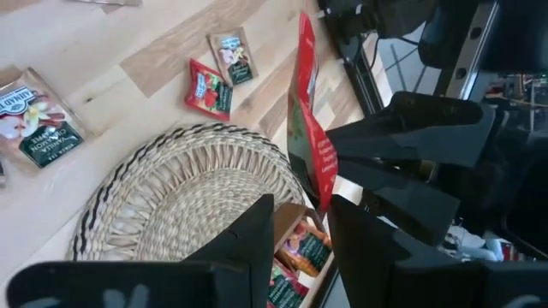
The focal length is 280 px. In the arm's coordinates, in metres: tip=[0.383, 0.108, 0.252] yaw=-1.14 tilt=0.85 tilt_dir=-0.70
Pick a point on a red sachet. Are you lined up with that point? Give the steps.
Red sachet: pixel (305, 128)
Where the gripper would land, going straight down: (107, 166)
Gap right in the image ≈ -0.009 m (as if seen from straight overhead; perspective puts the point's pixel right of the landing spot)
Gap up in the image ≈ 0.028 m
Image right, in the arm's axes = (cos(yaw), sin(yaw)) = (cos(-1.14), sin(-1.14)) = (0.418, -0.909)
Image up, in the arm's axes = (-sin(yaw), cos(yaw)) = (0.909, 0.418)
Move = gap right * image right + gap up * image up = -0.009 * (0.418, -0.909) + 0.028 * (0.909, 0.418) = (0.022, 0.020) m
Target = tip + move = (0.383, 0.108) + (0.022, 0.020) = (0.405, 0.128) m
Distance to move = sqrt(0.022^2 + 0.020^2) = 0.030 m
Lined up (within 0.02 m)? 0.030 >= 0.02, so no
